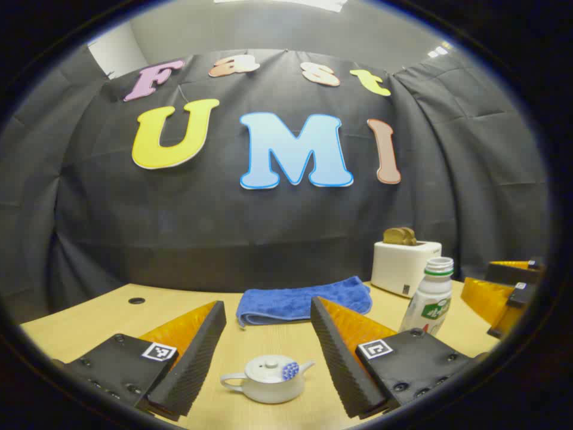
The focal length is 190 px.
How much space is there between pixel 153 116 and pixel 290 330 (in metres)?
1.048

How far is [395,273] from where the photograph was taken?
523 mm

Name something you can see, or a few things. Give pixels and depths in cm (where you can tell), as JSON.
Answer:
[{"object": "small white teapot", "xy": [266, 378]}, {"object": "table", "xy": [108, 316]}, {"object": "folded blue towel", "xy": [299, 300], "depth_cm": 49.8}, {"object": "bottle", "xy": [430, 297]}]

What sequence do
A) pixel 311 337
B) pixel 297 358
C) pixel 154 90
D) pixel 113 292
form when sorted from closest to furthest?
pixel 297 358
pixel 311 337
pixel 113 292
pixel 154 90

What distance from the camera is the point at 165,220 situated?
62.0cm

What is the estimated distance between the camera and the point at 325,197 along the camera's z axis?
0.716 metres

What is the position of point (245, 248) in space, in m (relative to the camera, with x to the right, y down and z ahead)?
(-0.147, 0.134, 0.668)

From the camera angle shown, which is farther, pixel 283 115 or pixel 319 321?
pixel 283 115

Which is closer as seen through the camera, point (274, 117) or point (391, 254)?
point (391, 254)

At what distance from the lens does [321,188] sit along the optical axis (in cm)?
71.5

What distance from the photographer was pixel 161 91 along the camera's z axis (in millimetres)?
629

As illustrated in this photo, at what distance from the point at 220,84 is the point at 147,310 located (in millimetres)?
1107

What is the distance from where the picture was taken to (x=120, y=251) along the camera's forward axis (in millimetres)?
573

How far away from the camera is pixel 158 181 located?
2.022 feet

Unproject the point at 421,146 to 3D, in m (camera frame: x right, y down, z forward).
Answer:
(0.768, -0.432, 0.810)

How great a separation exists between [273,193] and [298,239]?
208 mm

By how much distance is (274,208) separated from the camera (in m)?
0.687

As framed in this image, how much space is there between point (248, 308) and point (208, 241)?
0.324m
